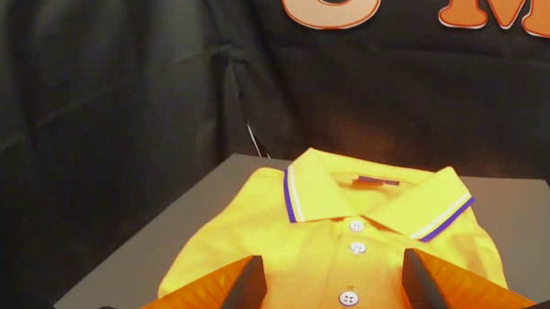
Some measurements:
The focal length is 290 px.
Of the grey table @ (532, 229) and the point at (316, 141), the one farther from the camera is the point at (316, 141).
From where the picture was taken, the point at (390, 126) is about 76.7 centimeters away.
Between the point at (336, 145) and the point at (115, 220), the greater distance from the camera belongs to the point at (336, 145).
The straight-line distance between the point at (297, 132) and the grey table @ (532, 229) is 79.3 centimeters.
The distance between the camera and the point at (297, 132) comes out to 94.8 centimeters.
The point at (343, 46) sits 70.0 centimeters from the camera.
